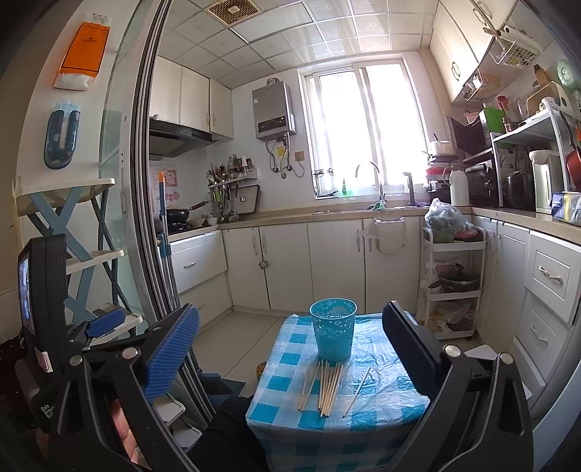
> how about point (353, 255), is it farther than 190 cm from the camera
No.
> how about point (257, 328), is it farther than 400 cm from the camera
No.
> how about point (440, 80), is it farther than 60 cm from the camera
Yes.
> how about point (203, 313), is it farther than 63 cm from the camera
Yes.
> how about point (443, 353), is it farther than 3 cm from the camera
Yes.
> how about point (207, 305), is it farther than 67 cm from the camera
Yes.
